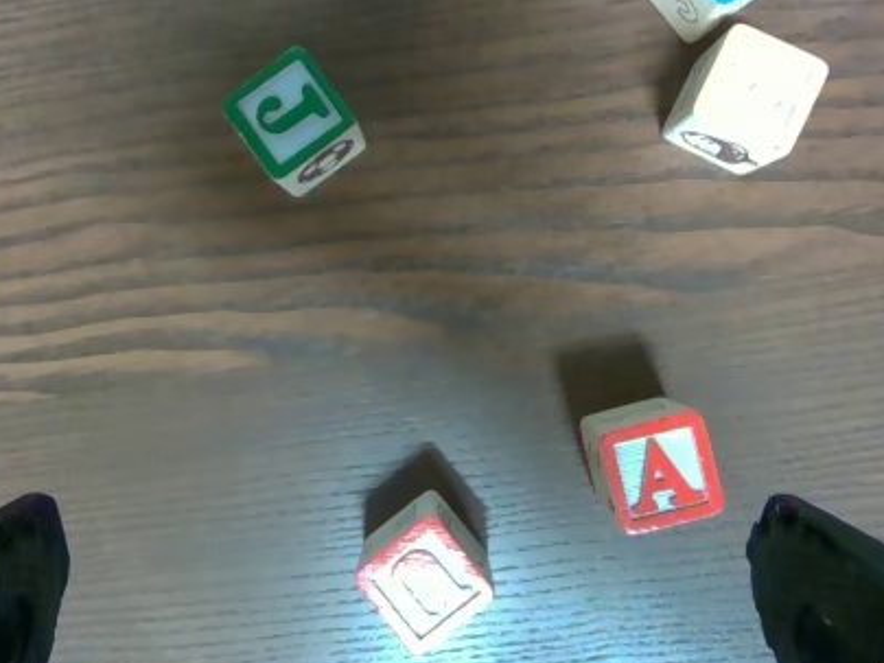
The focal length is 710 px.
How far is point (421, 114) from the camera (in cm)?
23.5
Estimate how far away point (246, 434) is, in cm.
23.5
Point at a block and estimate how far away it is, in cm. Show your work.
Location: (287, 110)
Edges: (255, 153), (335, 95)
Apparent size = sqrt((335 - 255)**2 + (153 - 95)**2) = 99 px
True size ~ 2.8 cm
Distance = focal length * true size / apparent size = 710 * 2.8 / 99 = 20.1 cm
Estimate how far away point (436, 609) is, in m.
0.200
